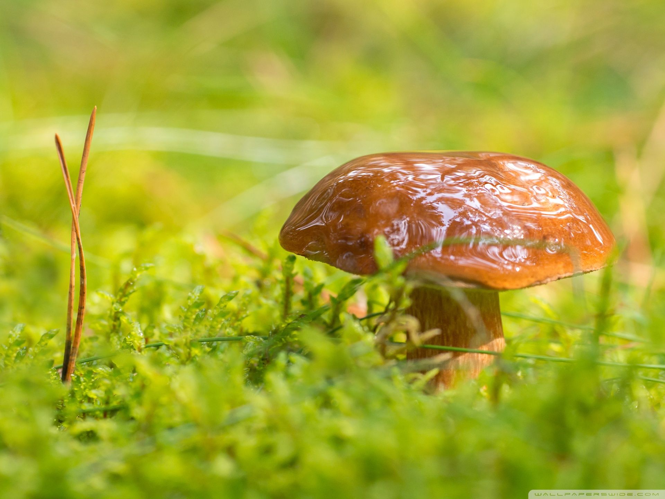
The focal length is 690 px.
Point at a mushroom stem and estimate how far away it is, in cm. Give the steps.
Pixel: (458, 329)
Opposite edges: (440, 287), (478, 373)
Size in pixels = √((478 − 440)² + (373 − 287)²) = 94 px
Physical size ≈ 1.8 cm
Distance from the camera = focal length × physical size ÷ size in pixels = 690 × 1.8 ÷ 94 = 13.2 cm
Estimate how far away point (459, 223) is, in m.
0.112
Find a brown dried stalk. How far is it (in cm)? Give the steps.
Pixel: (75, 242)
Opposite edges: (69, 380), (95, 108)
Size in pixels = √((95 − 69)² + (380 − 108)²) = 273 px
Physical size ≈ 5.0 cm
Distance from the camera = focal length × physical size ÷ size in pixels = 690 × 5.0 ÷ 273 = 12.6 cm
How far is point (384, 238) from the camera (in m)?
0.111
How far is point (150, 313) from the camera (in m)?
0.163
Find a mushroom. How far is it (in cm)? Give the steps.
Pixel: (452, 237)
Opposite edges: (290, 216), (609, 255)
Size in pixels = √((609 − 290)² + (255 − 216)²) = 321 px
Physical size ≈ 5.4 cm
Distance from the camera = focal length × physical size ÷ size in pixels = 690 × 5.4 ÷ 321 = 11.6 cm
